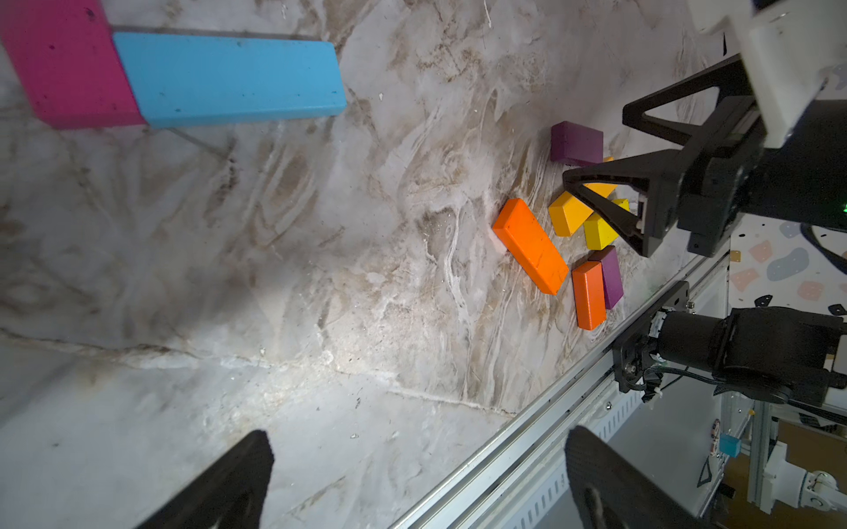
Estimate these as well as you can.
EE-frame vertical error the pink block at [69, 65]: up 10.3 cm
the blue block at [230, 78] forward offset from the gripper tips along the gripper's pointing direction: 9.2 cm
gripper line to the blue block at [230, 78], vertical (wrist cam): up 10.1 cm
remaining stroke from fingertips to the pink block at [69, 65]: 6.6 cm
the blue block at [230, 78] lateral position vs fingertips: left 8.3 cm
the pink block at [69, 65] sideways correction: left 12.6 cm
